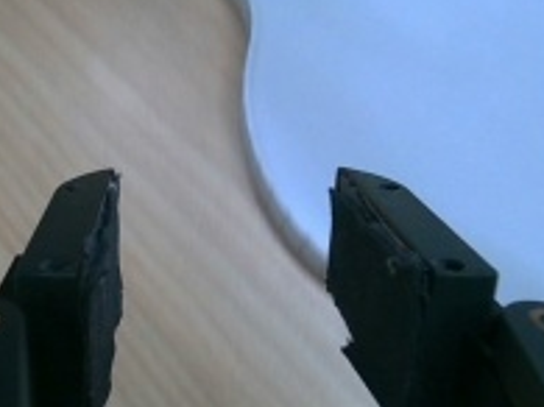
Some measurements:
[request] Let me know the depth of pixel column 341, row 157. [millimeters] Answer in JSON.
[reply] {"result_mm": 211}
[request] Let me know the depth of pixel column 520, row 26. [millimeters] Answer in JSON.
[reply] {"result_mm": 238}
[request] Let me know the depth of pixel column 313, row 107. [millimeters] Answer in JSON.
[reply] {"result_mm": 217}
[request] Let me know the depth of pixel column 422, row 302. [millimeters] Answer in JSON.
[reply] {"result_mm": 76}
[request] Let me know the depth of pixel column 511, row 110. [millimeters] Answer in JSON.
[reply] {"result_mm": 223}
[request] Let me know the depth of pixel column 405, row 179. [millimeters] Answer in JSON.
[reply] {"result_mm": 210}
